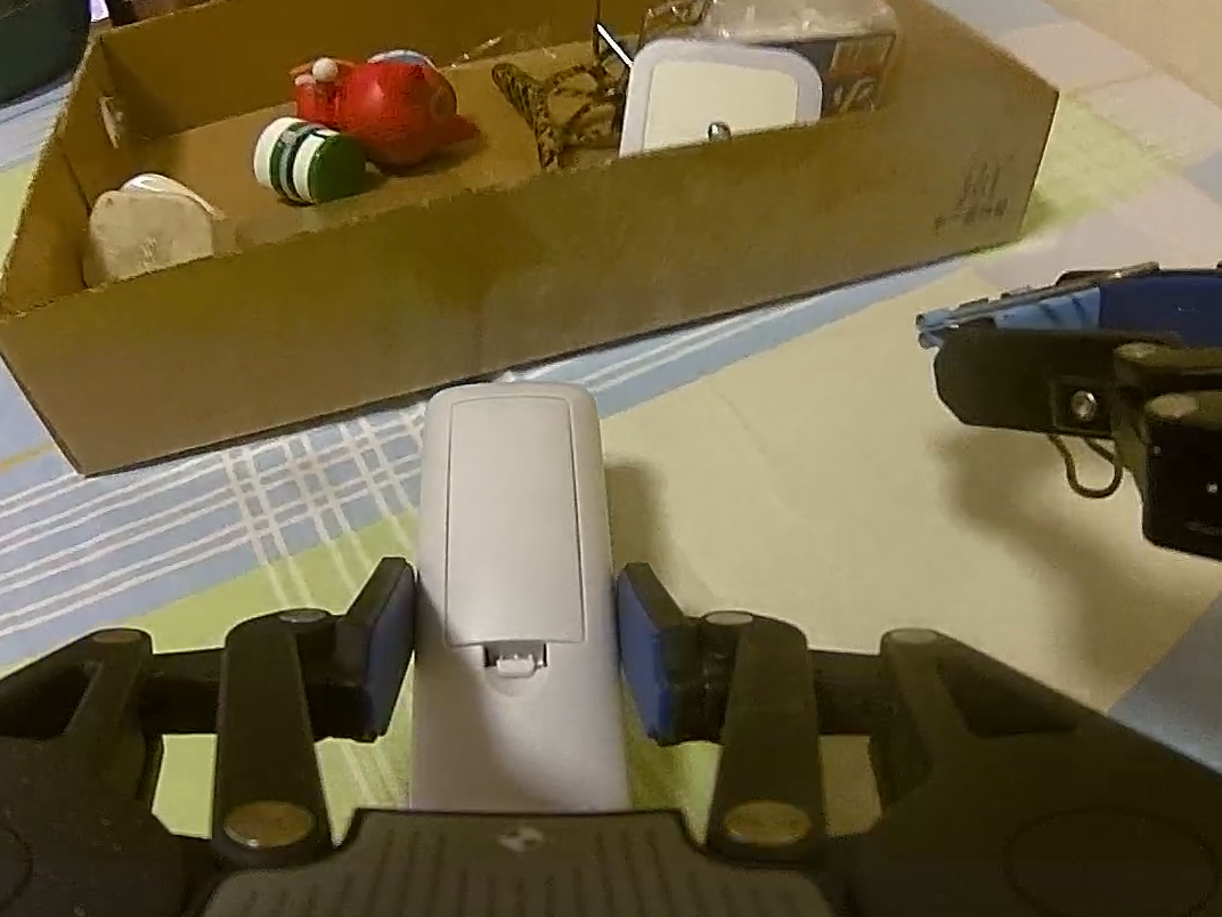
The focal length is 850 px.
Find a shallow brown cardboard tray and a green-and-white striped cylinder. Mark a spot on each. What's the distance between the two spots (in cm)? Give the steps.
Shallow brown cardboard tray: pixel (498, 289), depth ≈ 22.5 cm
Green-and-white striped cylinder: pixel (304, 160), depth ≈ 29.6 cm
Offset in the image plane ≈ 9.1 cm
Depth offset = 29.6 - 22.5 = 7.1 cm
Distance = √(offset in the image plane² + depth offset²) = √(9.1² + 7.1²) = 11.5 cm
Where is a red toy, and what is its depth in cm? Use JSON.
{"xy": [390, 106], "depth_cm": 30.2}
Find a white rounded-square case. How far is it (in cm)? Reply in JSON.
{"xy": [721, 106], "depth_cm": 26.0}
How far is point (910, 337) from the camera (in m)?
0.248
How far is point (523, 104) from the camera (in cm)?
34.5
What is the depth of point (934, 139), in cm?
23.0
